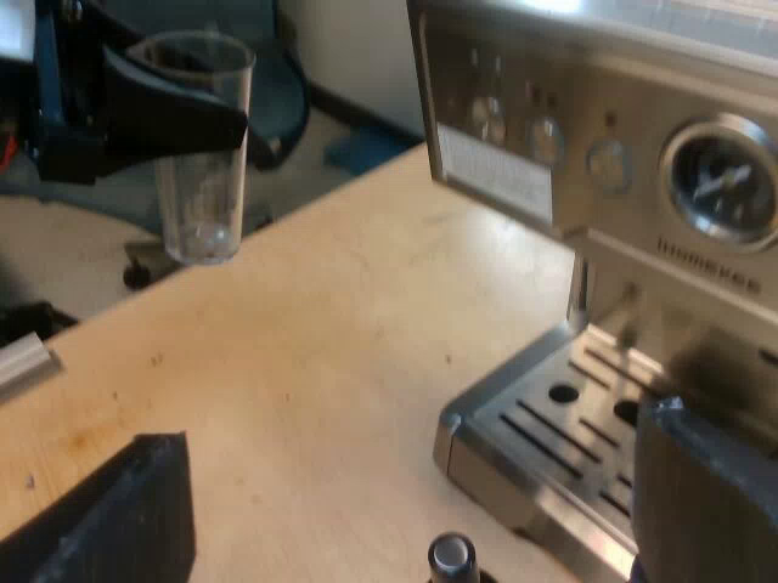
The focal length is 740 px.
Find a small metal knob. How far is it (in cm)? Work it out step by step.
Location: (452, 556)
Opposite edges: (428, 557), (475, 557)
Size in pixels = 475 − 428 = 47 px
Physical size ≈ 2.4 cm
Depth = focal length × physical size / size in pixels = 740 × 2.4 / 47 = 37.8 cm
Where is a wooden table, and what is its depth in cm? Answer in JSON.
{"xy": [304, 364], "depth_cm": 60.5}
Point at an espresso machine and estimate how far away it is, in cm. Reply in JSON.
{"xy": [608, 146], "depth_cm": 25.3}
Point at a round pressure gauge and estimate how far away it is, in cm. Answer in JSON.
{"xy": [725, 182], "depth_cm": 22.6}
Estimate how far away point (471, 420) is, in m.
0.463
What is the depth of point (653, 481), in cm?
10.2
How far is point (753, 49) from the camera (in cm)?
20.0
